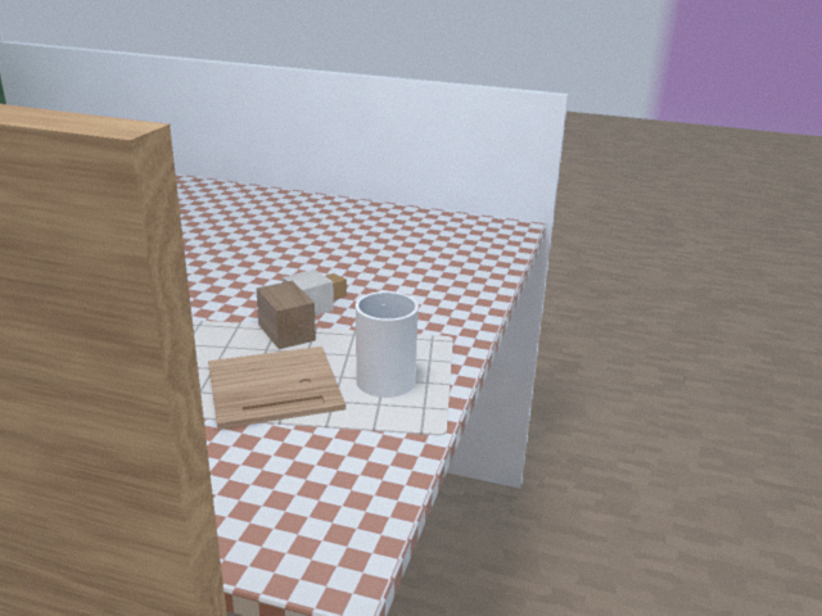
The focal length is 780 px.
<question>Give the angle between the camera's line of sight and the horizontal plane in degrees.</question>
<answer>27°.</answer>
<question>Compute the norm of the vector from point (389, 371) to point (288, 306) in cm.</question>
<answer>18.1 centimetres.</answer>
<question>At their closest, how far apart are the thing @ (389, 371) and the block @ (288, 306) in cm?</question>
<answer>8.6 centimetres.</answer>
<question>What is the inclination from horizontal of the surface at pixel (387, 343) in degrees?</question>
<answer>90°.</answer>
